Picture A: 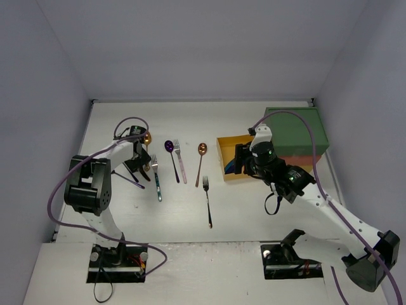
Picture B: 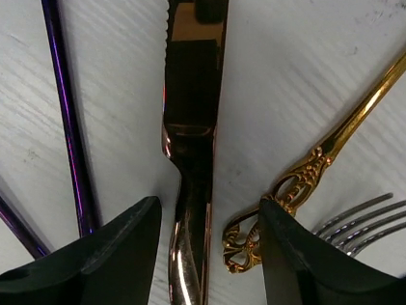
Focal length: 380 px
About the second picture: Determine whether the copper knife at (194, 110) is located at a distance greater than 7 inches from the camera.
No

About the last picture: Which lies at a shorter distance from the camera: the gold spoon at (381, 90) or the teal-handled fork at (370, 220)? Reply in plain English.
Should be the gold spoon.

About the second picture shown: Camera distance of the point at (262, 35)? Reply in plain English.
Maybe 5.0 inches.

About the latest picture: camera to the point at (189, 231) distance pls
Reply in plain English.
It's about 5.9 inches away.

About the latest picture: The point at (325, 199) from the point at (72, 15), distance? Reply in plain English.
Somewhere around 4.5 inches.

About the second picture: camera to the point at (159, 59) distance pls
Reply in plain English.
Close to 5.1 inches.

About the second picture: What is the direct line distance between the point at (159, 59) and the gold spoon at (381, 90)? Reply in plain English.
It comes to 3.1 inches.

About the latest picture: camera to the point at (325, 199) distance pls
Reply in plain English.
Depth: 6.0 inches.

